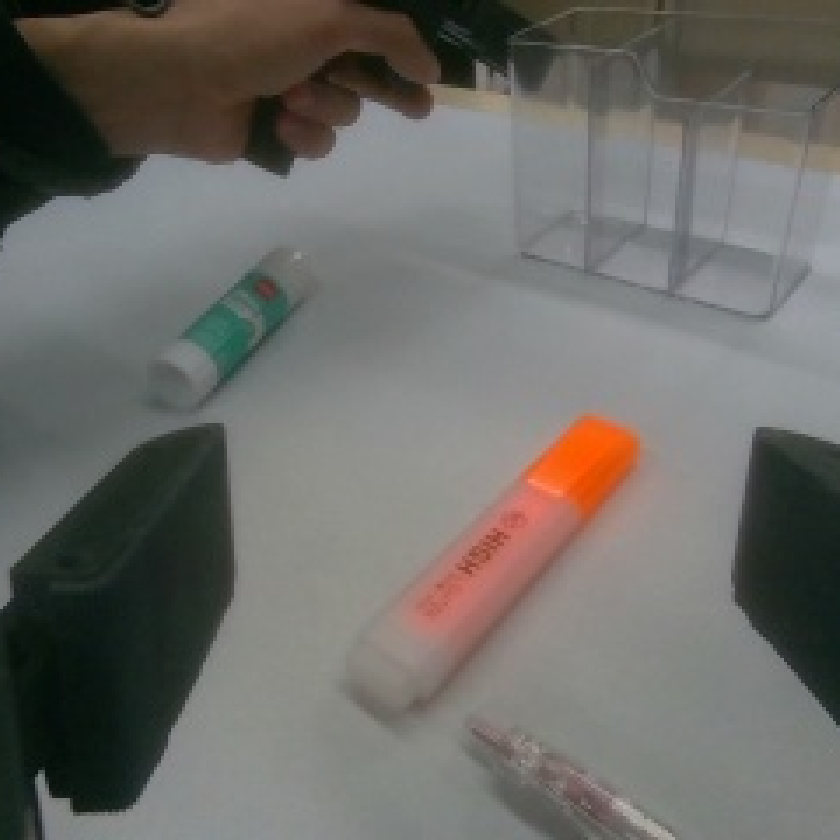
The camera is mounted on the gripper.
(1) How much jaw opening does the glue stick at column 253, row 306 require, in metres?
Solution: 0.025
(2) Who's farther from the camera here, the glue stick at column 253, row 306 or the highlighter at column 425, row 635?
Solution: glue stick
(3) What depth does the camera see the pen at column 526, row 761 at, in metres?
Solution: 0.181
